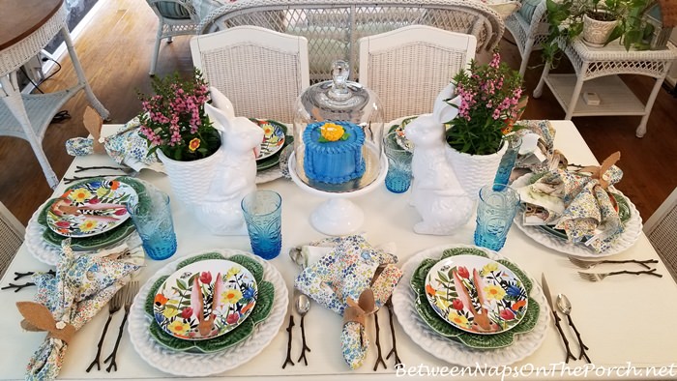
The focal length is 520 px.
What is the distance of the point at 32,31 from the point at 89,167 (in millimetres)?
1059

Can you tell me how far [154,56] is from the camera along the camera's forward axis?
341 cm

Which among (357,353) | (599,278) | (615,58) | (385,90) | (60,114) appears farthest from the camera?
(60,114)

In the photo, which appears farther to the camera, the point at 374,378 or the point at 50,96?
the point at 50,96

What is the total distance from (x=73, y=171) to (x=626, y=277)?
1.42 metres

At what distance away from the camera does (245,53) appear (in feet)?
5.67

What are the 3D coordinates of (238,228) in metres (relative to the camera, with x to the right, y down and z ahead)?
(-0.24, 0.09, 1.24)

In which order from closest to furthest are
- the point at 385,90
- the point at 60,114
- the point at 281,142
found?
the point at 281,142, the point at 385,90, the point at 60,114

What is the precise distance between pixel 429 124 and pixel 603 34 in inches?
76.9

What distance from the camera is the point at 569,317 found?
1.05 m

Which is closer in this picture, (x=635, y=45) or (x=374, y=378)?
(x=374, y=378)

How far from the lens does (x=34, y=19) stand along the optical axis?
85.4 inches

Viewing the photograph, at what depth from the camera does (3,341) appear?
101cm

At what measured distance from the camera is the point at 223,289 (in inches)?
42.8

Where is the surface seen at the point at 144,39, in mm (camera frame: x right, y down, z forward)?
(-1463, -1142, 3914)

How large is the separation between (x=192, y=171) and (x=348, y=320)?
477 mm

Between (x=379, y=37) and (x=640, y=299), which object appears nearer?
(x=640, y=299)

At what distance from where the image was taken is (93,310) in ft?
3.45

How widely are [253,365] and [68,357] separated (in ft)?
1.17

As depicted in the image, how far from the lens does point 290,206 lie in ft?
4.40

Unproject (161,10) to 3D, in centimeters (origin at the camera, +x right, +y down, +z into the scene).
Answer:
(-112, -114, 328)

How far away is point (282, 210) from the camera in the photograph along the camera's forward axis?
4.36 ft

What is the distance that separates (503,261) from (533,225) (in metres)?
0.17
